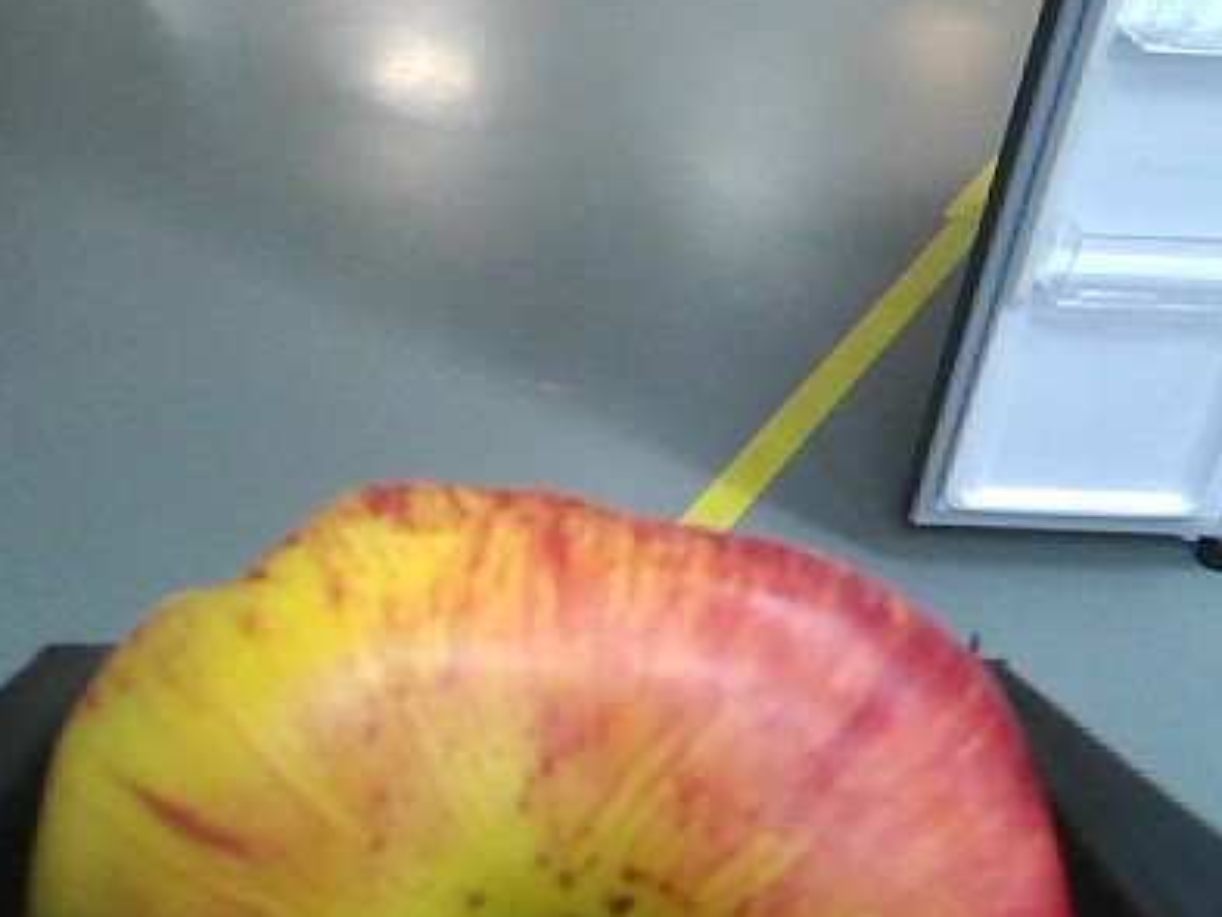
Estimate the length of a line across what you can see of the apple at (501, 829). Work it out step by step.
Physical size ≈ 5.8 cm
Opposite edges: (38, 829), (1049, 829)
Size in pixels = 1049 − 38 = 1011 px
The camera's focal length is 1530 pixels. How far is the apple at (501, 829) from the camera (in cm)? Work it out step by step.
Distance from the camera = focal length × physical size ÷ size in pixels = 1530 × 5.8 ÷ 1011 = 8.8 cm
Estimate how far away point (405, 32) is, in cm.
285.1
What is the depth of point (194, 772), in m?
0.09
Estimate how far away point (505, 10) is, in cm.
295.4
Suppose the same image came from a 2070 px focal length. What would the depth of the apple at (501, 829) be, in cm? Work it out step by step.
Distance from the camera = focal length × physical size ÷ size in pixels = 2070 × 5.8 ÷ 1011 = 11.9 cm
